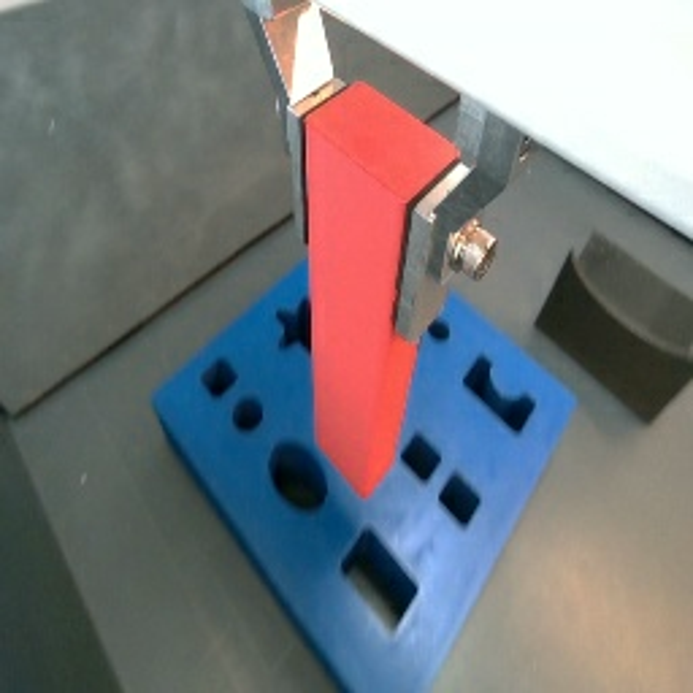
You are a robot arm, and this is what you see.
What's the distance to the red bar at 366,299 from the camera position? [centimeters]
14.3
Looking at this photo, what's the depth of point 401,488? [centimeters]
28.2
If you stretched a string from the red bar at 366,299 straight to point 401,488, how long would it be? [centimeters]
16.5
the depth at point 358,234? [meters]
0.131
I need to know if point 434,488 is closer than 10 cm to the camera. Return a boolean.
false
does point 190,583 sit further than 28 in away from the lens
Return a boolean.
false
